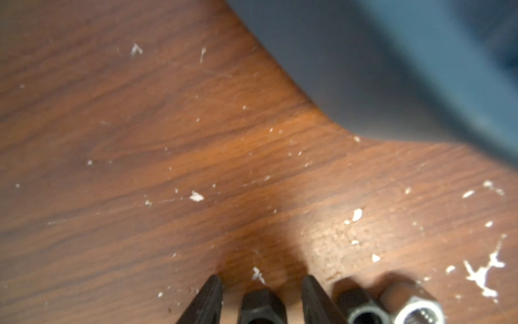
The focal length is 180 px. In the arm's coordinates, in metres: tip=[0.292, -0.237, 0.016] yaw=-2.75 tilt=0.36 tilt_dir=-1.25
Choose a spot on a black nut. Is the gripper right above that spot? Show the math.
Black nut: at (262, 307)
Going straight down, the gripper lands at: (259, 279)
Error right in the image ≈ 0.001 m
Error up in the image ≈ -0.005 m
Image right, in the arm's axes = (cos(yaw), sin(yaw)) = (cos(-2.75), sin(-2.75)) = (-0.924, -0.382)
Image up, in the arm's axes = (-sin(yaw), cos(yaw)) = (0.382, -0.924)
Move = error right * image right + error up * image up = 0.001 * (-0.924, -0.382) + (-0.005) * (0.382, -0.924) = (-0.003, 0.004) m
Target = tip + move = (0.292, -0.237) + (-0.003, 0.004) = (0.289, -0.233) m
Distance to move = sqrt((-0.003)^2 + 0.004^2) = 0.005 m
Lined up (within 0.02 m)? 0.005 < 0.02, so yes
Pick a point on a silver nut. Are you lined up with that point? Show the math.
Silver nut: at (417, 308)
Going straight down, the gripper lands at: (259, 279)
Error right in the image ≈ 0.077 m
Error up in the image ≈ -0.009 m
Image right, in the arm's axes = (cos(yaw), sin(yaw)) = (cos(-2.75), sin(-2.75)) = (-0.924, -0.382)
Image up, in the arm's axes = (-sin(yaw), cos(yaw)) = (0.382, -0.924)
Move = error right * image right + error up * image up = 0.077 * (-0.924, -0.382) + (-0.009) * (0.382, -0.924) = (-0.075, -0.021) m
Target = tip + move = (0.292, -0.237) + (-0.075, -0.021) = (0.217, -0.258) m
Distance to move = sqrt((-0.075)^2 + (-0.021)^2) = 0.078 m
Lined up (within 0.02 m)? 0.078 >= 0.02, so no
